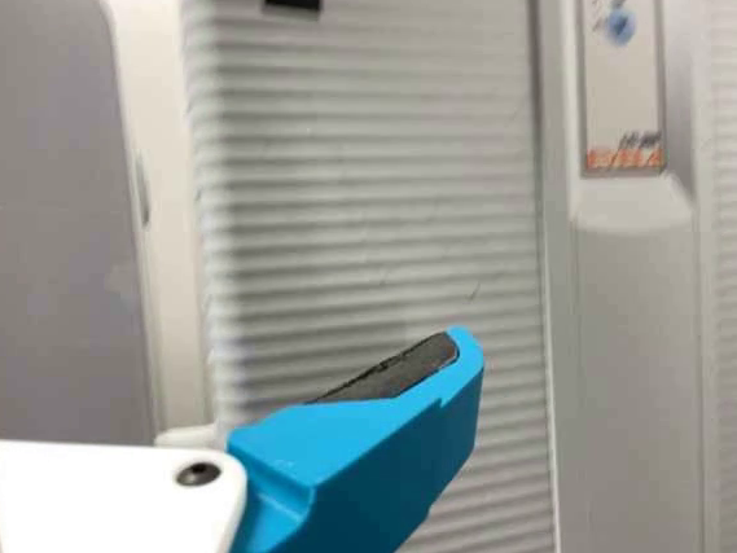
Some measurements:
the surface at <630, 49> depth value (cm) = 23
the surface at <558, 78> depth (cm) = 22
closest between the surface at <649, 509> and the surface at <302, 236> = surface at <302, 236>
